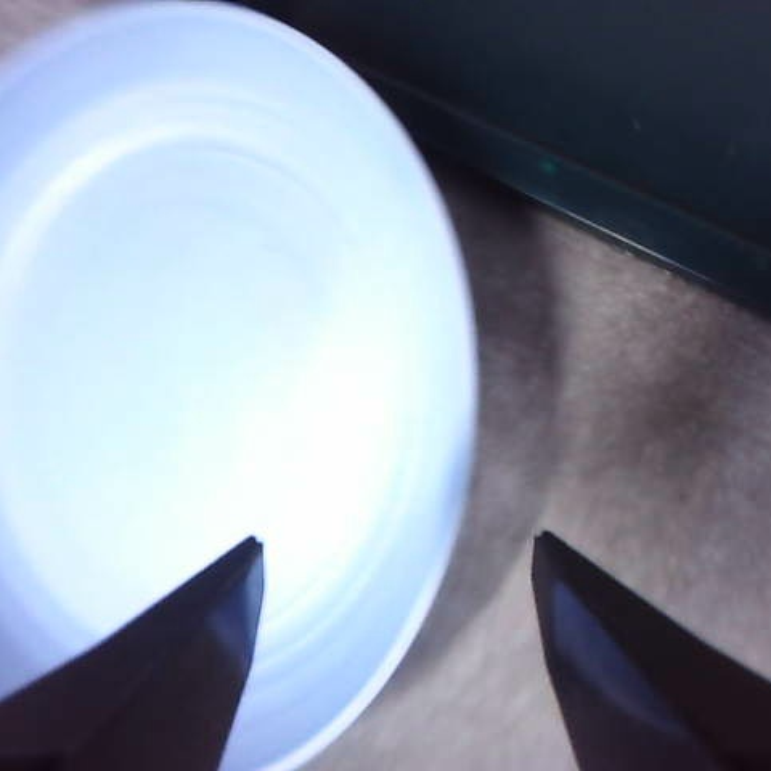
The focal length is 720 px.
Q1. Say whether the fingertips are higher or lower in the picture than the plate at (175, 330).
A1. lower

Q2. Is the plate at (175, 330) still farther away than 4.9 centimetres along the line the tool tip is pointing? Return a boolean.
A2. true

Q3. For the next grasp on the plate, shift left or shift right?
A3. left

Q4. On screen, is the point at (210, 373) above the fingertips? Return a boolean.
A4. true

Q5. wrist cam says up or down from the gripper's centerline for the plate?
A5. up

